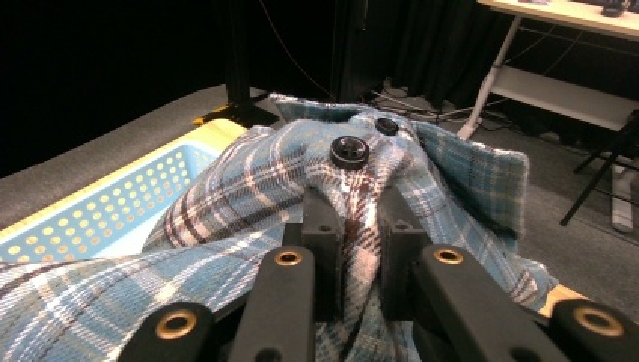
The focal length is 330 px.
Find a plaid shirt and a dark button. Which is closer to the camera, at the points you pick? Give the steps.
Plaid shirt: pixel (98, 312), depth: about 8.4 cm
Dark button: pixel (348, 148), depth: about 11.0 cm
Comparison: 8.4 < 11.0
Answer: plaid shirt
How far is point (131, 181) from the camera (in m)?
0.396
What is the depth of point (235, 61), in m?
1.554
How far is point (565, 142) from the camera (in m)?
1.853
